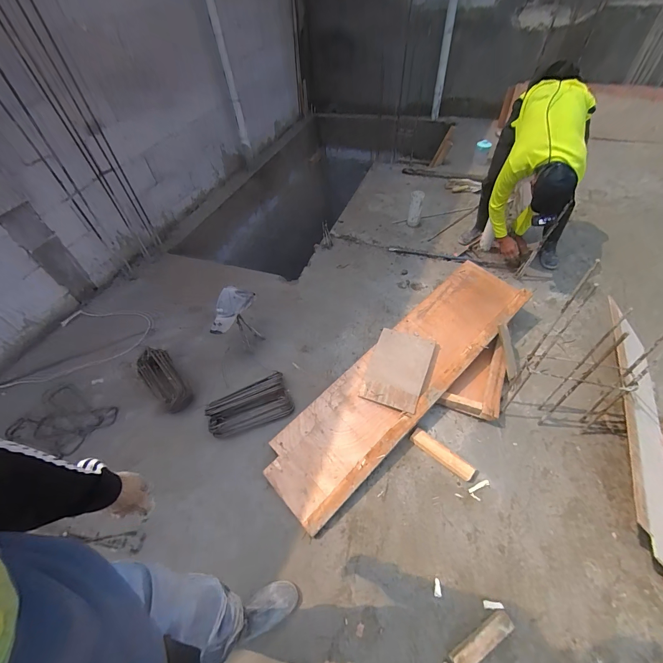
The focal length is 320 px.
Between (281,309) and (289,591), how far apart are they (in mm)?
1431

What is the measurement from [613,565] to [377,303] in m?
1.559

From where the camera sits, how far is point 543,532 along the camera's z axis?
1.210m

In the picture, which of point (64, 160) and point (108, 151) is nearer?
point (64, 160)

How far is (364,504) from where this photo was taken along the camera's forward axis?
130.0 centimetres

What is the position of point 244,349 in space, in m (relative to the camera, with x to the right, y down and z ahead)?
(-0.494, 0.100, 1.827)

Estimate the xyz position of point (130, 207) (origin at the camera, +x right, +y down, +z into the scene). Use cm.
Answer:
(-142.7, -88.0, 229.1)

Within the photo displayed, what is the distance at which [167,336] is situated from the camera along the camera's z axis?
2079 millimetres

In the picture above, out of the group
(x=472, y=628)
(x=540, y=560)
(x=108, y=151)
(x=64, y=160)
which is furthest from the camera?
(x=108, y=151)

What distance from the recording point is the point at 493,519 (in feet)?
4.079

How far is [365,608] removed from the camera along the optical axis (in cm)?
109.0

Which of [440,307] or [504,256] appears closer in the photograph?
[440,307]

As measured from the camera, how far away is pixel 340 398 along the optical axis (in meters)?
1.533

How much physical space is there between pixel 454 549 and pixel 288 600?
612 mm

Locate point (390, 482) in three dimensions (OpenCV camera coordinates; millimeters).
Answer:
(246, 627, 1347)

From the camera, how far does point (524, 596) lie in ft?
3.579

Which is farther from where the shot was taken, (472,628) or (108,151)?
(108,151)

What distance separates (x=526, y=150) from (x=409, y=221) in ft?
3.490

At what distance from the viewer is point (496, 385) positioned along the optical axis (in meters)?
1.552

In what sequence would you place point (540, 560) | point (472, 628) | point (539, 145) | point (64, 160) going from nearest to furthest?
point (472, 628), point (540, 560), point (539, 145), point (64, 160)

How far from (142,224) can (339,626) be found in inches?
104.08

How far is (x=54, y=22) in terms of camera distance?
58.34 inches

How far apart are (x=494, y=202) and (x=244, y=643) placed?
236.8 cm
